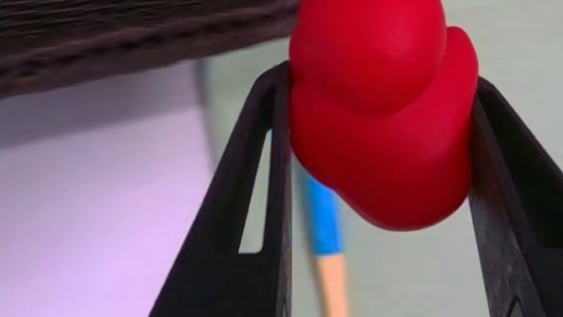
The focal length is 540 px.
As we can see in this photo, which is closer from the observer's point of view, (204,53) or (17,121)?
(204,53)

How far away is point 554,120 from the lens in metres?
0.31

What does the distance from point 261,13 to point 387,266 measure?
165 millimetres

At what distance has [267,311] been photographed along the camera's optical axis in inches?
2.77

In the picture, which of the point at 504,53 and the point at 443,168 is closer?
the point at 443,168

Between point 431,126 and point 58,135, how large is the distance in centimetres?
26.1

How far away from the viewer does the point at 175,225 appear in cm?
31.2

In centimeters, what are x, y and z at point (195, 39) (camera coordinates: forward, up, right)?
(21.6, 4.7, -3.4)

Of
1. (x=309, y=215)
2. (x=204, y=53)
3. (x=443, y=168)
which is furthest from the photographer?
(x=309, y=215)

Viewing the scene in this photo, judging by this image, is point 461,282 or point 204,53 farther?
point 461,282

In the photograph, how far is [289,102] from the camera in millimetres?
112

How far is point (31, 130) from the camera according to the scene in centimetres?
31.4

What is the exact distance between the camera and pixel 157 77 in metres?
0.31

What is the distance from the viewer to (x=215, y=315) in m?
0.07

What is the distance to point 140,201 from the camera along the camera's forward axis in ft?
1.02

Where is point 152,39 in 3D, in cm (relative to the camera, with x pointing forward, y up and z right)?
(21.6, 4.7, -5.0)

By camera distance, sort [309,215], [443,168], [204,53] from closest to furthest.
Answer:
[443,168]
[204,53]
[309,215]

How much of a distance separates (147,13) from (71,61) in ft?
0.31

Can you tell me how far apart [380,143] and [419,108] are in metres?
0.01

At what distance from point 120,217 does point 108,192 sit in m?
0.01

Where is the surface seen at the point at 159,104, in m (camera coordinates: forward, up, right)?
(0.312, 0.031, -0.068)

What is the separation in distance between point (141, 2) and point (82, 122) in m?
0.07

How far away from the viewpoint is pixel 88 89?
1.027ft
